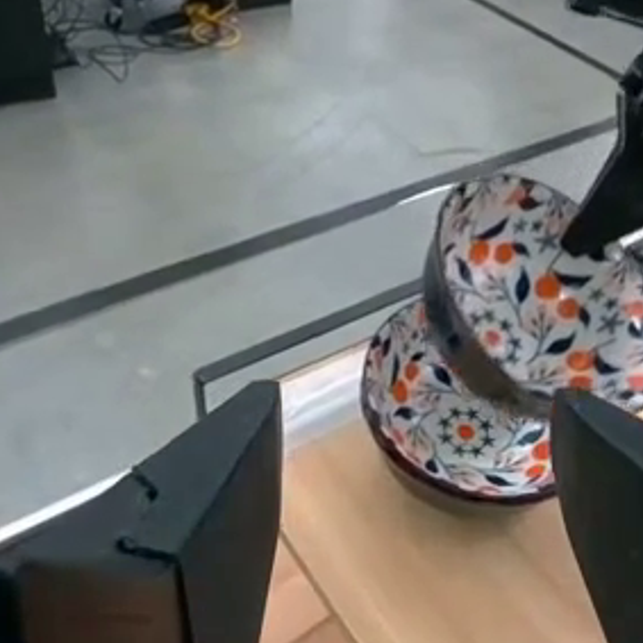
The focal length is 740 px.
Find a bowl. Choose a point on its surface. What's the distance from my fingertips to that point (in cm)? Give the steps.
Where the fingertips would meet: pixel (426, 417), depth ~ 11.0 cm
Bowl: pixel (460, 444), depth ~ 38.6 cm
Ahead = object depth - fingertip depth = 38.6 - 11.0 = 27.6 cm
Right of the fingertips ~ 4.3 cm
Down from the fingertips ~ 6.2 cm
Distance = sqrt(ahead**2 + right**2 + down**2) = sqrt(27.6**2 + 4.3**2 + 6.2**2) = 28.6 cm
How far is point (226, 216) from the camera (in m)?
2.042
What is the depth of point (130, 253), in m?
1.880
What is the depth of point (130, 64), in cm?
262.1
